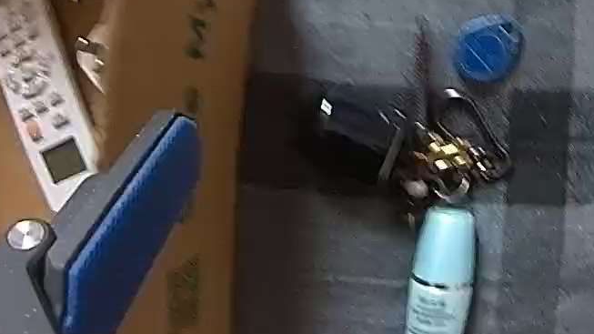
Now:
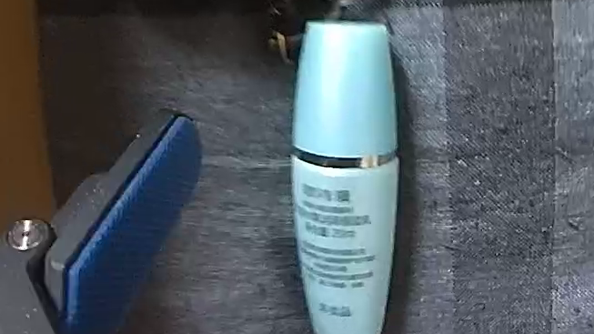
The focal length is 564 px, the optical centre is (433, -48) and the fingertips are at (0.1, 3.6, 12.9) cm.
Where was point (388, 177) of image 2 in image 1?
[465, 295]
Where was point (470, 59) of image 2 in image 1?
[517, 234]
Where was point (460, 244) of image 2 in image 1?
out of view
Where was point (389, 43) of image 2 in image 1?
[473, 222]
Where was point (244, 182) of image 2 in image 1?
[374, 292]
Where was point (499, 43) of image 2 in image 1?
[534, 226]
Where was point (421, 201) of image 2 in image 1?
[480, 309]
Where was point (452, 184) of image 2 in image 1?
[499, 300]
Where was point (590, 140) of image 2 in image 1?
[580, 282]
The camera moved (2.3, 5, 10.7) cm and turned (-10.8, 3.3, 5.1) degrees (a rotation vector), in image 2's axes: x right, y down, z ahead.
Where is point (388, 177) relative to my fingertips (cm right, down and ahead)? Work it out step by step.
In image 1: (465, 295)
Lens distortion: too large to triangulate
Estimated depth ≈ 12.6 cm
Right of the camera ≈ -1.1 cm
Down from the camera ≈ 5.3 cm
Offset = (right, down, depth) − fingertips = (-1.1, 5.3, 12.6) − (0.1, 3.6, 12.9) = (-1.2, 1.7, -0.3) cm
Would the fingertips close on that exact spot? maybe
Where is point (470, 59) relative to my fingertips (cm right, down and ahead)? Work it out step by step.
In image 1: (517, 234)
Lens distortion: too large to triangulate
Estimated depth ≈ 14.0 cm
Right of the camera = (x − centre x) × depth / focal length = (470 − 433) × 14.0 / 564 = 0.9 cm
Down from the camera = (y − centre y) × depth / focal length = (59 − (-48)) × 14.0 / 564 = 2.7 cm
Offset = (right, down, depth) − fingertips = (0.9, 2.7, 14.0) − (0.1, 3.6, 12.9) = (0.8, -0.9, 1.1) cm
Would the fingertips close on that exact spot? maybe
